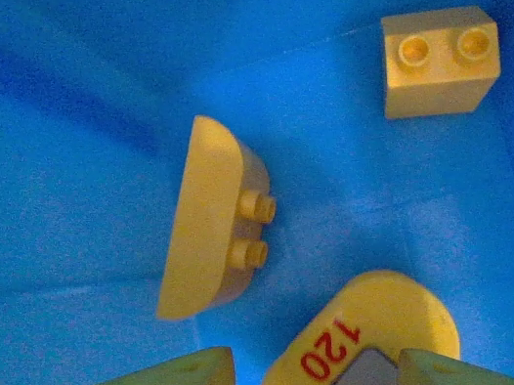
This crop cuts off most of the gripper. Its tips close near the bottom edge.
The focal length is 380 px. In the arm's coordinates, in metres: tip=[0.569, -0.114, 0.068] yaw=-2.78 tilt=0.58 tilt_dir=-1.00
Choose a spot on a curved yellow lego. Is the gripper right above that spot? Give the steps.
Curved yellow lego: pixel (206, 225)
Where the gripper would land: (320, 356)
Error right in the picture ~ -0.035 m
Error up in the picture ~ 0.038 m
Picture right, in the arm's axes = (cos(yaw), sin(yaw)) = (cos(-2.78), sin(-2.78)) = (-0.935, -0.354)
Picture up, in the arm's axes = (-sin(yaw), cos(yaw)) = (0.354, -0.935)
Move = error right * picture right + error up * picture up = -0.035 * (-0.935, -0.354) + 0.038 * (0.354, -0.935) = (0.046, -0.023) m
Goal = tip + move = (0.569, -0.114) + (0.046, -0.023) = (0.615, -0.137) m
Length of the move = sqrt(0.046**2 + (-0.023)**2) = 0.051 m
Lined up (within 0.02 m)? 0.051 >= 0.02, so no
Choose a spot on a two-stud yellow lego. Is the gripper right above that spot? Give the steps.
Two-stud yellow lego: pixel (440, 63)
Where the gripper would land: (320, 356)
Error right in the picture ~ 0.035 m
Error up in the picture ~ 0.085 m
Picture right, in the arm's axes = (cos(yaw), sin(yaw)) = (cos(-2.78), sin(-2.78)) = (-0.935, -0.354)
Picture up, in the arm's axes = (-sin(yaw), cos(yaw)) = (0.354, -0.935)
Move = error right * picture right + error up * picture up = 0.035 * (-0.935, -0.354) + 0.085 * (0.354, -0.935) = (-0.003, -0.092) m
Goal = tip + move = (0.569, -0.114) + (-0.003, -0.092) = (0.566, -0.206) m
Length of the move = sqrt((-0.003)**2 + (-0.092)**2) = 0.092 m
Lined up (within 0.02 m)? 0.092 >= 0.02, so no
